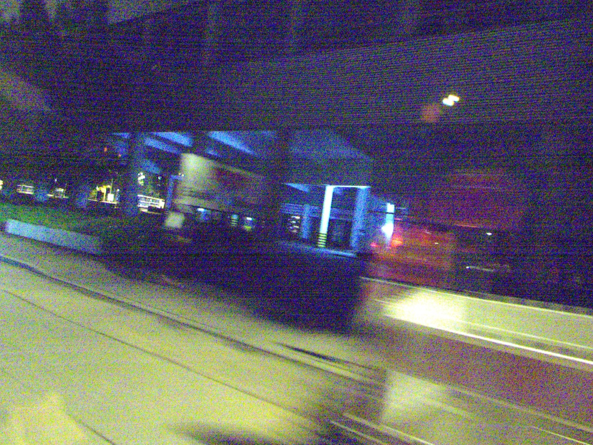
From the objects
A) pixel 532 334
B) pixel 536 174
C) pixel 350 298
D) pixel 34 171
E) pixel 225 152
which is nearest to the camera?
pixel 532 334

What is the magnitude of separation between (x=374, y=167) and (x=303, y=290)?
15.4 meters

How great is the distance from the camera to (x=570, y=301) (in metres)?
14.2

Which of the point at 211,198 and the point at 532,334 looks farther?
the point at 211,198

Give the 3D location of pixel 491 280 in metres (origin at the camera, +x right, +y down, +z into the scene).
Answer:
(10.24, 2.95, 19.39)

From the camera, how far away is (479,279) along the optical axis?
61.3ft

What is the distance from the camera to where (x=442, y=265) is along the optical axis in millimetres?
20695

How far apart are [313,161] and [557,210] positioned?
1828 centimetres

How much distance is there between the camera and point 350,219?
4289 centimetres

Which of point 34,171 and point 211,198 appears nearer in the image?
point 211,198

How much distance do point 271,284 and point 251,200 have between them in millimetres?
3902

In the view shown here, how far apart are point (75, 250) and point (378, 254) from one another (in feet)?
53.9

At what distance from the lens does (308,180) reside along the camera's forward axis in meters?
29.6

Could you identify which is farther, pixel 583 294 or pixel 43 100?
pixel 583 294

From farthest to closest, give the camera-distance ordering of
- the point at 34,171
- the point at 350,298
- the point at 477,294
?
the point at 34,171
the point at 477,294
the point at 350,298

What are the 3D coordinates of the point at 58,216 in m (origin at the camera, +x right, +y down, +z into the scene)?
(-9.21, -0.22, 13.97)

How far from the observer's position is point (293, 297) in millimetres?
8397

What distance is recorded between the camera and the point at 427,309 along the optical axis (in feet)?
28.5

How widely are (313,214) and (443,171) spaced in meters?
25.1

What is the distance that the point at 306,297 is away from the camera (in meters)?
8.38

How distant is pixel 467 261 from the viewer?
776 inches

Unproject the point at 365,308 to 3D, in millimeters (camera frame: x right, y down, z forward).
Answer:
(1522, 1826, 8039)

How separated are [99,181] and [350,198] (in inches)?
1195
